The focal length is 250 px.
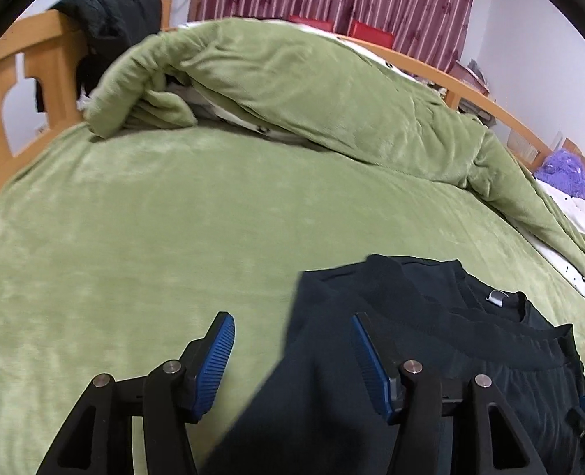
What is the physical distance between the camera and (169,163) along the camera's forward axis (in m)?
0.371

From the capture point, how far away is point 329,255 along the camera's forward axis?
0.930 ft

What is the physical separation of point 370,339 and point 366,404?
0.099m

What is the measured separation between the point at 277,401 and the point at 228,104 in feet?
1.619

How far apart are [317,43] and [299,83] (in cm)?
15.3

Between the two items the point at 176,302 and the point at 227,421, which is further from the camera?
the point at 176,302

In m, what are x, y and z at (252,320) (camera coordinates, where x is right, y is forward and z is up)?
(-0.035, 0.212, -0.073)

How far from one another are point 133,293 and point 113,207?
0.506 feet

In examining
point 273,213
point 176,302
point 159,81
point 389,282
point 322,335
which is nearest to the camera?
point 322,335

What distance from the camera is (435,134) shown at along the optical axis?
49.0cm

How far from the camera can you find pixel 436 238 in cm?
34.4

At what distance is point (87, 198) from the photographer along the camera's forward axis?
287 mm

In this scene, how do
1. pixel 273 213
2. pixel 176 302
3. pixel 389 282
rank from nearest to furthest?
1. pixel 176 302
2. pixel 389 282
3. pixel 273 213

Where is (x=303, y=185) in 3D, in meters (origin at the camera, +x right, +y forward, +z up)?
(0.017, 0.377, 0.079)

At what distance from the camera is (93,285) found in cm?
19.9

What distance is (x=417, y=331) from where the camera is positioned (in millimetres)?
204

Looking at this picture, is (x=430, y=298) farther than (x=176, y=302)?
Yes

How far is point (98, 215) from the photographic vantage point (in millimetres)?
267

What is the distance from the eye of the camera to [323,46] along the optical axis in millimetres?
464

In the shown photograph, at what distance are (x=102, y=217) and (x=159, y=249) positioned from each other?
0.381 ft

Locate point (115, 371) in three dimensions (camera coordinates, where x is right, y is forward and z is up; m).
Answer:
(-0.148, 0.149, -0.108)

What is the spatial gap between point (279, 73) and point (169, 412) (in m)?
0.533
